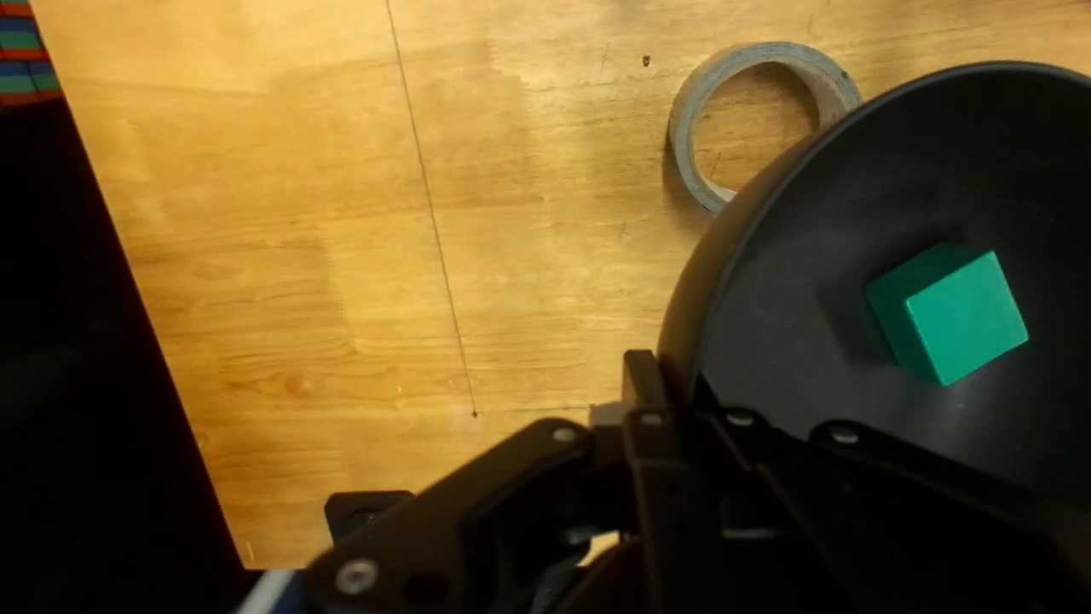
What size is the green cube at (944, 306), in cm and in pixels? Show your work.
True size ≈ 3.7 cm
Endpoints: (919, 254), (976, 369)
Size in the image = √((976 − 919)² + (369 − 254)²) = 128 px
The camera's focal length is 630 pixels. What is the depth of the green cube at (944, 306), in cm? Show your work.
Depth = focal length × true size ÷ size in the image = 630 × 3.7 ÷ 128 = 18.2 cm
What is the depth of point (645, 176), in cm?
37.4
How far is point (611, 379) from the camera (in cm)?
43.1
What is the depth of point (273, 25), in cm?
36.0
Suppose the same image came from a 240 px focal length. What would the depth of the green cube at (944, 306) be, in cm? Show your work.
Depth = focal length × true size ÷ size in the image = 240 × 3.7 ÷ 128 = 6.9 cm
